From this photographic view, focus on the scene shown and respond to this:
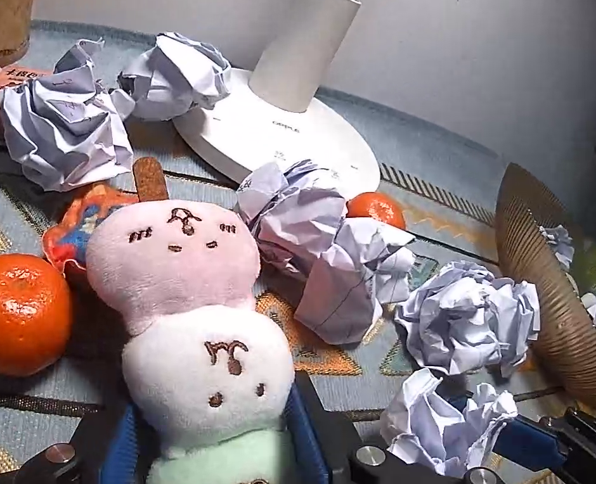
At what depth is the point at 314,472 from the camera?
0.254 feet

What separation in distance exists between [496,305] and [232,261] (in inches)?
7.24

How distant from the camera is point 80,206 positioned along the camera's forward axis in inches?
5.46

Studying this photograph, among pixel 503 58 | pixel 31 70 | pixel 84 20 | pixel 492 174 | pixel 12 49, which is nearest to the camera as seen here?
pixel 31 70

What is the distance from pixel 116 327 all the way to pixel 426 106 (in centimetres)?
38.8

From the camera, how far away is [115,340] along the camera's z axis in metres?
0.12

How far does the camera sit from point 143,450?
104 millimetres

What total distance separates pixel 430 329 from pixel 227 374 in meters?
0.12

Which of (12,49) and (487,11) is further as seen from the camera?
(487,11)

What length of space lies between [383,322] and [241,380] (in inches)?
4.95

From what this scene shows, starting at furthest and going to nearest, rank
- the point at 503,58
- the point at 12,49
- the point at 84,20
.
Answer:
1. the point at 503,58
2. the point at 84,20
3. the point at 12,49

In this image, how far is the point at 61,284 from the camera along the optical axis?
102 millimetres

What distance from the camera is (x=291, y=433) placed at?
10.0 cm

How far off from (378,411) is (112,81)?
26.3 cm

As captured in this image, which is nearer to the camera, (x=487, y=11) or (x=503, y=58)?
(x=487, y=11)

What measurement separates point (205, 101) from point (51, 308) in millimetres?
134

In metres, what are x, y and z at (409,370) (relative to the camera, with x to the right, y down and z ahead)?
(0.060, 0.064, 0.189)

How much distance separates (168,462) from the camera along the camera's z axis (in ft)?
0.28

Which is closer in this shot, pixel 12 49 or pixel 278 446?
pixel 278 446

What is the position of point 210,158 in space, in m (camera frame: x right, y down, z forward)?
(-0.047, -0.047, 0.210)

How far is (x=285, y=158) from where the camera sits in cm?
23.1

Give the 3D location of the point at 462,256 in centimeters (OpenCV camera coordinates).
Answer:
(13.9, 0.9, 30.6)

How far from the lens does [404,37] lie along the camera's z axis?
334 mm
